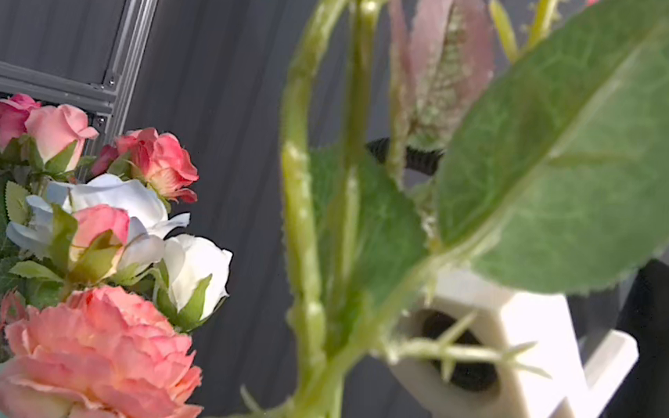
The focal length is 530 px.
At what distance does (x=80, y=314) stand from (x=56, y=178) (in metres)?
0.315

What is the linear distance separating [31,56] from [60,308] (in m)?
0.621

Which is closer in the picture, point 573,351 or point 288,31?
point 573,351

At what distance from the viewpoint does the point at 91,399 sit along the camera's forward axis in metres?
0.174

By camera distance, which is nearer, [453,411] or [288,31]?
[453,411]

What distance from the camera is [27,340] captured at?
178mm

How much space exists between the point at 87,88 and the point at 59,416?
0.699 meters

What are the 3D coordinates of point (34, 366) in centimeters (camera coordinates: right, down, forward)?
(-10.3, 5.1, 17.2)

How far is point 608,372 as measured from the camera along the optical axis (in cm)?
11.5

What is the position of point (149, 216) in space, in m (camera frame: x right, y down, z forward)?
(-0.105, 0.004, 0.289)

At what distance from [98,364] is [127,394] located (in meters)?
0.014

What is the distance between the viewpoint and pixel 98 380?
17.4 centimetres

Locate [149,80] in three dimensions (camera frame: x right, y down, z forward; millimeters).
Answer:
(-298, -190, 827)

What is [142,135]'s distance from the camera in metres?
0.537

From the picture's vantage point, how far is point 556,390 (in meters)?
0.104

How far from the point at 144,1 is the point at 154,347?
743 mm

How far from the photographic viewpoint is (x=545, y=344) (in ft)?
0.332

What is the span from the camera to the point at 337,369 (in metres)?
0.084

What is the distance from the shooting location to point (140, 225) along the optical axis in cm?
28.4
